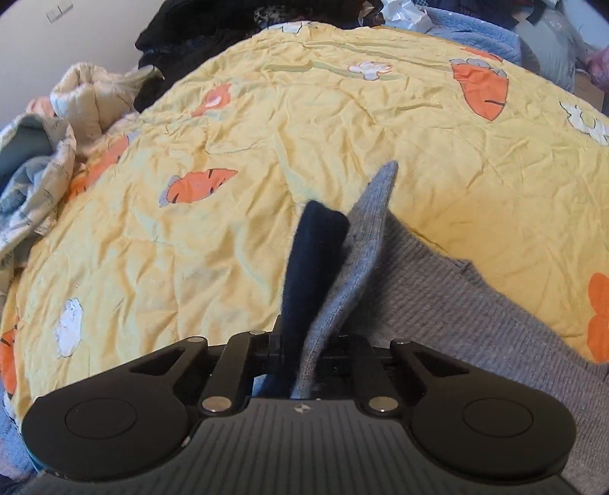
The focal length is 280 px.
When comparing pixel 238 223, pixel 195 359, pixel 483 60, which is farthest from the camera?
pixel 483 60

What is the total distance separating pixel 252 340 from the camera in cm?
9.3

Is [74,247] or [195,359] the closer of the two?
[195,359]

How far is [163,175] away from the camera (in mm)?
311

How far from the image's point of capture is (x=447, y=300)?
0.16 metres

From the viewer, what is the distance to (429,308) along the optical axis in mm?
161

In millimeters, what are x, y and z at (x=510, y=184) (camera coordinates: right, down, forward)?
(193, -65, 202)

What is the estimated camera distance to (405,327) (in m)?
0.16

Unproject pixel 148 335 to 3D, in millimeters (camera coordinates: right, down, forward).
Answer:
(-131, 69, 211)

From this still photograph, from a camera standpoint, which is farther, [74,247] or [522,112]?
[74,247]

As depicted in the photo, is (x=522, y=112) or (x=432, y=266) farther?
(x=522, y=112)

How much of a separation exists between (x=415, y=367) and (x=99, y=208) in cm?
41.7

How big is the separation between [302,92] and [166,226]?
0.24 metres

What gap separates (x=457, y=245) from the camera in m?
0.19

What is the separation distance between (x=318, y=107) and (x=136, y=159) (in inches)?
10.90

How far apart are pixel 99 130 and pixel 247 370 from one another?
0.74 meters

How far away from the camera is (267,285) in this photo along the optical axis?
0.21 meters

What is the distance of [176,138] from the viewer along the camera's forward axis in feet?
1.16

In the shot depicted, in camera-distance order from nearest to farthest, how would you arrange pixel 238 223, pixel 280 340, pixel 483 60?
1. pixel 280 340
2. pixel 238 223
3. pixel 483 60

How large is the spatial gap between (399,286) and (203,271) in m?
0.15

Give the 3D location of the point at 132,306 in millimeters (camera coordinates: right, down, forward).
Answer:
(-158, 48, 229)

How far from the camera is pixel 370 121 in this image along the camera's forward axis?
0.27m

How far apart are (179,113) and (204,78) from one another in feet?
0.30
